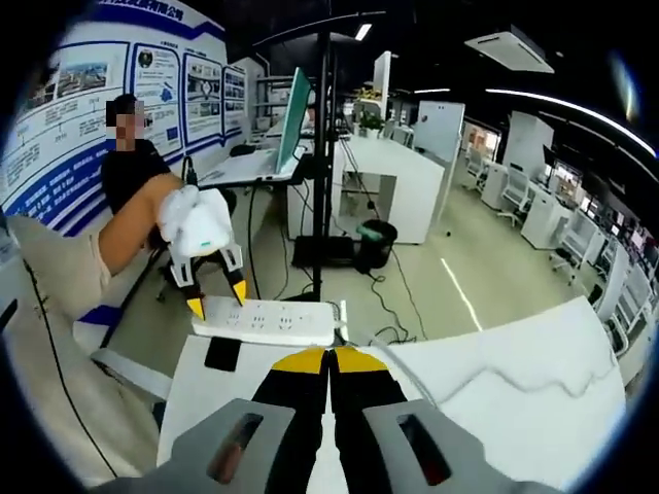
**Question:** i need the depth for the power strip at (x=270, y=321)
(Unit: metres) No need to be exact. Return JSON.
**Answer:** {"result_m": 0.3}

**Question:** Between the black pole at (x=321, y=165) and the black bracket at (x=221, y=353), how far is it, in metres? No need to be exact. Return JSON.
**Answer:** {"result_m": 0.5}

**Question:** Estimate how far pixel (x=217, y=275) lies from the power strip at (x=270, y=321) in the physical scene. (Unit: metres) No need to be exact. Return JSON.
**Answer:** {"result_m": 1.4}

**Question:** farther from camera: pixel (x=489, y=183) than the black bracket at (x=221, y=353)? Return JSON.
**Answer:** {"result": true}

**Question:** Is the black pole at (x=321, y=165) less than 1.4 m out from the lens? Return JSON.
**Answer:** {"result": true}

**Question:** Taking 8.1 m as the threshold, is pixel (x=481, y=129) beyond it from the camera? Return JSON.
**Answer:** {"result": false}

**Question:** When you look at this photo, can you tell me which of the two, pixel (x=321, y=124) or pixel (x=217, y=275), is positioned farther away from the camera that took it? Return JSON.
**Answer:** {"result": "pixel (x=217, y=275)"}

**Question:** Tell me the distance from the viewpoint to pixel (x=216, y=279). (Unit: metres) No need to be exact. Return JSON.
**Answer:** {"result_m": 1.4}

